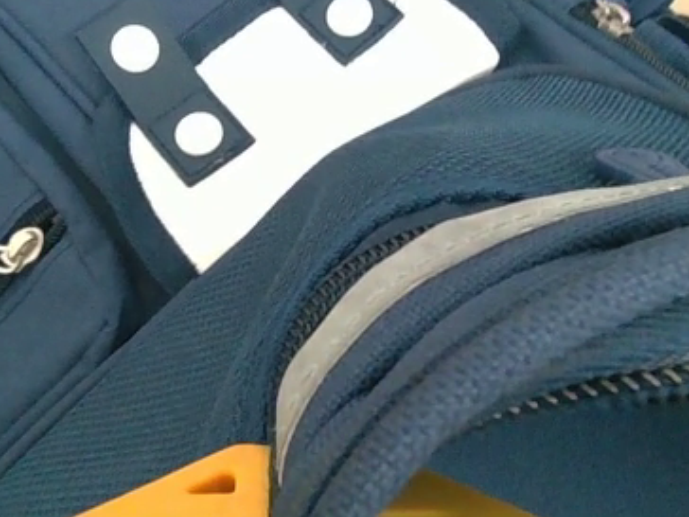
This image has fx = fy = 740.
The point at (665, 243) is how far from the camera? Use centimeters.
6.9 cm
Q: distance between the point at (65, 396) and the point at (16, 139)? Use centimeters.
8.1 cm
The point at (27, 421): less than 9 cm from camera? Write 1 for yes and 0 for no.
0
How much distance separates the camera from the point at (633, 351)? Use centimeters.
6.8 cm
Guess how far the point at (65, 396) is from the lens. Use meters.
0.204 m
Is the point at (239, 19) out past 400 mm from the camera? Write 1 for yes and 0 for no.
0
